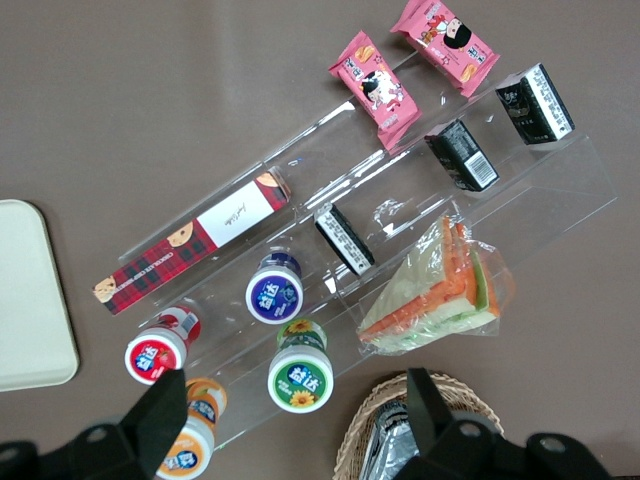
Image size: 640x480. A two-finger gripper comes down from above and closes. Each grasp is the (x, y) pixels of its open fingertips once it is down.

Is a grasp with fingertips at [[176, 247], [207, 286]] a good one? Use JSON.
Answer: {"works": false, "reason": "finger_hits_object"}

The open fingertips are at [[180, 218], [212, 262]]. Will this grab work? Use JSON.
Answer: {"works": true}

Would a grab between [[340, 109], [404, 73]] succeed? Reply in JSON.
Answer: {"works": true}

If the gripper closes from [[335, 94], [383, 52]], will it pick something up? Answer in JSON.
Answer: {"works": true}

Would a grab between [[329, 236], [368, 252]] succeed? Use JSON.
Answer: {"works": false, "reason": "too_narrow"}

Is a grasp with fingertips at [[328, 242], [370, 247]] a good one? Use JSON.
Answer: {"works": false, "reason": "finger_hits_object"}

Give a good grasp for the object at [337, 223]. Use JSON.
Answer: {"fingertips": [[324, 251], [362, 223]]}

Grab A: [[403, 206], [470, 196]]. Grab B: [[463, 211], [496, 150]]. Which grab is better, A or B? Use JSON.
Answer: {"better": "B", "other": "finger_hits_object"}

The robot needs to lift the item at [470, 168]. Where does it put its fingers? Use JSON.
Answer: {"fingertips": [[438, 183], [480, 137]]}

